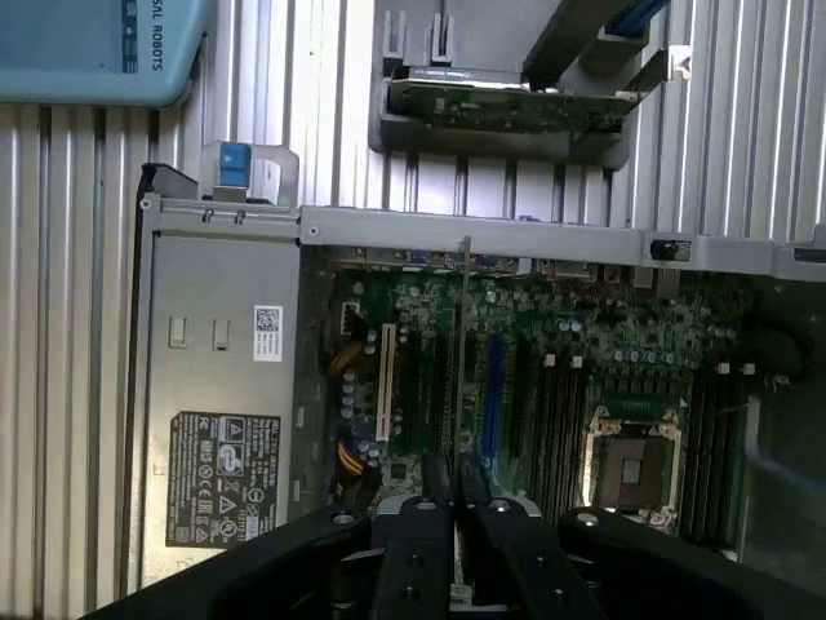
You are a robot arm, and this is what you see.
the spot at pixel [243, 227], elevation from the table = 17 cm
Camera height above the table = 40 cm
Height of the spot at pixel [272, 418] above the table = 16 cm
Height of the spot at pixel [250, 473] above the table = 16 cm
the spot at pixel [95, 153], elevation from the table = 0 cm
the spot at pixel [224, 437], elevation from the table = 16 cm
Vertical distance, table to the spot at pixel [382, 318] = 2 cm
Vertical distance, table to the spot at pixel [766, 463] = 4 cm
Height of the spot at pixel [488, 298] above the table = 2 cm
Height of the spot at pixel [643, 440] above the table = 2 cm
